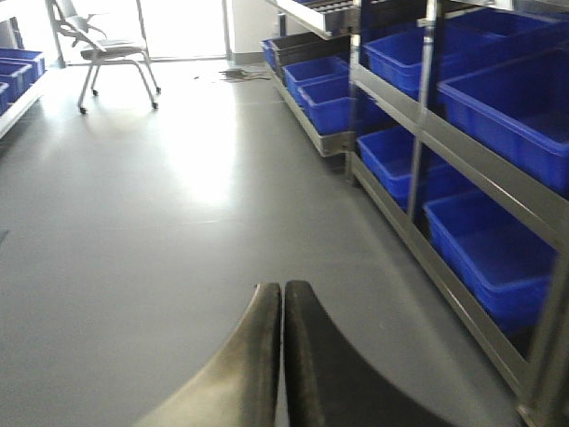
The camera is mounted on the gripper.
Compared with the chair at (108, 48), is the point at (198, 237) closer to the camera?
yes
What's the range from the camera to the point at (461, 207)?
approximately 148.8 cm
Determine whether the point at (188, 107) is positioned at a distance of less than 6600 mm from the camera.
yes
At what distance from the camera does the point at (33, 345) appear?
approximately 142.6 cm
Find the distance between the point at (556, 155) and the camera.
approximately 84.2 cm
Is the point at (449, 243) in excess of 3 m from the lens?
no
